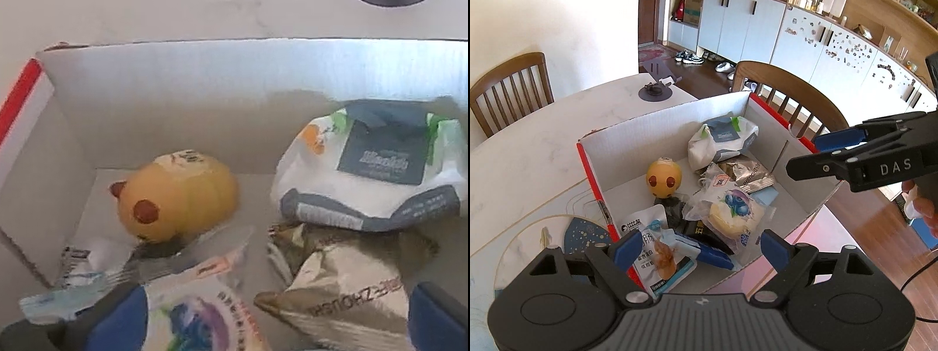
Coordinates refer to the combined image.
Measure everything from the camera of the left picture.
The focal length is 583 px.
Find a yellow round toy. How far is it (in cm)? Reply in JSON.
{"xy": [177, 199], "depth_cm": 30.5}
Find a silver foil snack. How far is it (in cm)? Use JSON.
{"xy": [348, 296], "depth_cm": 26.1}
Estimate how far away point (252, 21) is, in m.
0.49
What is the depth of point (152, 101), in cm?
34.8
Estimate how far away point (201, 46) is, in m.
0.31
